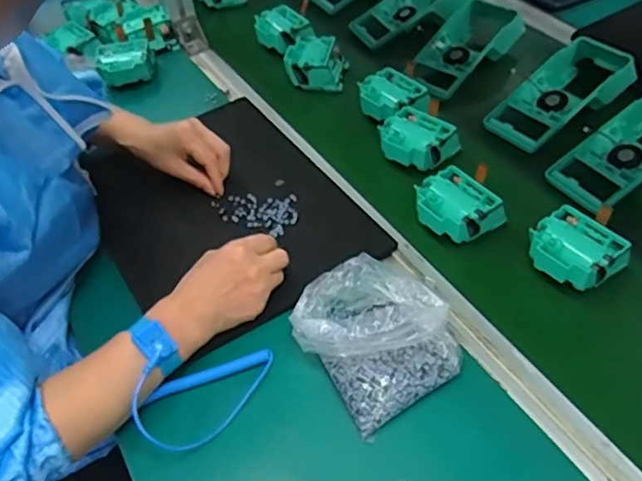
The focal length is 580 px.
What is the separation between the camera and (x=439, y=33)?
0.86 m

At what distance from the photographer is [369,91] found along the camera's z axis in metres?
0.77

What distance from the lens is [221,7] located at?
1.06m

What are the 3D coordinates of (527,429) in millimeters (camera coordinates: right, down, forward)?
(165, 152, 443)

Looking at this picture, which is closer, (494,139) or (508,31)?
(494,139)

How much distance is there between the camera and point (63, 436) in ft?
1.35

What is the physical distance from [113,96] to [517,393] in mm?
705

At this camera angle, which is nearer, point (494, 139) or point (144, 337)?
point (144, 337)

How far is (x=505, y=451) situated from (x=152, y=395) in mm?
294

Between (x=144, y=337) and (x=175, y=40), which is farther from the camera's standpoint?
(x=175, y=40)

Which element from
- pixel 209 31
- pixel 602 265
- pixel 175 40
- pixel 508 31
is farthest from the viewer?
pixel 209 31

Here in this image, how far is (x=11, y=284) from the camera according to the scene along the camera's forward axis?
1.566 feet

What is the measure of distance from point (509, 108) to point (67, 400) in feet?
1.99

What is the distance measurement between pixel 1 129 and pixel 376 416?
0.40 m

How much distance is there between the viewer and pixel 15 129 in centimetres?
51.4

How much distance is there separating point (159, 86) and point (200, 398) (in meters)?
0.56

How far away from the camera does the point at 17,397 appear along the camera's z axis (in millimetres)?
397

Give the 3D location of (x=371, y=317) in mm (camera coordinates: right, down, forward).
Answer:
(41, 65, 465)

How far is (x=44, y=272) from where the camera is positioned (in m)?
0.52

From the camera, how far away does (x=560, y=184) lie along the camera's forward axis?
0.65 meters

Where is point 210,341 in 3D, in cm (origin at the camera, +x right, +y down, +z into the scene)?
(-10.1, 9.5, 51.7)

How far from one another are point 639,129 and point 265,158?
0.44 meters

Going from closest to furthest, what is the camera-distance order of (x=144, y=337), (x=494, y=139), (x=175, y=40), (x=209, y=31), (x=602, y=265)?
(x=144, y=337) → (x=602, y=265) → (x=494, y=139) → (x=175, y=40) → (x=209, y=31)
